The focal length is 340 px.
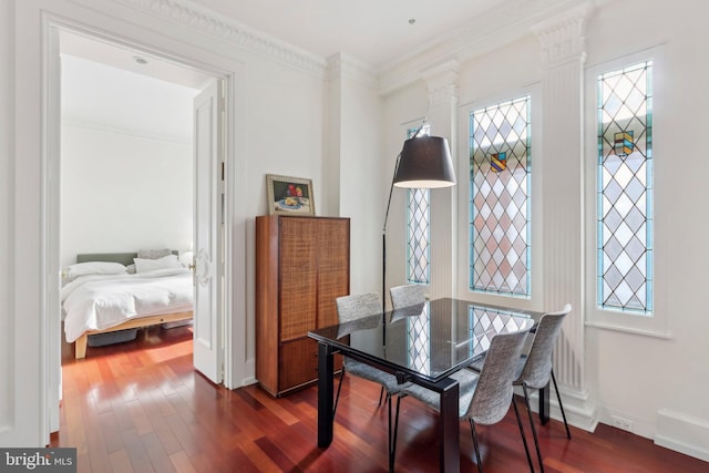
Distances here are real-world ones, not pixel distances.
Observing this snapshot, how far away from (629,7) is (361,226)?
2648 mm

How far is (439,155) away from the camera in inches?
85.4

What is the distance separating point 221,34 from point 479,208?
103 inches

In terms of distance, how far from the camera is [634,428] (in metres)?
2.16

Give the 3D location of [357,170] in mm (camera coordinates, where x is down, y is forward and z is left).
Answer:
(-709, 3586, -30)

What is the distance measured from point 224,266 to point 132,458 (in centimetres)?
143

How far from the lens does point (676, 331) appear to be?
204cm

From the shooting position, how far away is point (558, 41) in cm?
242

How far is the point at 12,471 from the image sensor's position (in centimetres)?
179

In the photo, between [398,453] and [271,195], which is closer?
[398,453]

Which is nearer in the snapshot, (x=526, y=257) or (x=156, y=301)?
(x=526, y=257)

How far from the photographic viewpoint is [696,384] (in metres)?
1.97

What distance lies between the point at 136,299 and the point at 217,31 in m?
3.02

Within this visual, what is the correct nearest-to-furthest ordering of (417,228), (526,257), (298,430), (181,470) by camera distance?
(181,470) < (298,430) < (526,257) < (417,228)

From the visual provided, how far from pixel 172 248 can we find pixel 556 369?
626cm

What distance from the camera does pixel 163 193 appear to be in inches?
243

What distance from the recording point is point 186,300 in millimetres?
4270

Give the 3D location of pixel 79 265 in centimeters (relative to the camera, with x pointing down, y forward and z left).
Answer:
(43, 505, 413)

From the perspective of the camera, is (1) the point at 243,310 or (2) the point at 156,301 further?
(2) the point at 156,301

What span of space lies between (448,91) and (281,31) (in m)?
1.58

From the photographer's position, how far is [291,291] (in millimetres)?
2811

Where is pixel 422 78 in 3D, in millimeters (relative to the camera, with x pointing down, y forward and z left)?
(-1562, 3316, -672)

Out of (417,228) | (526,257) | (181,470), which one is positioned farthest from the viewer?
(417,228)
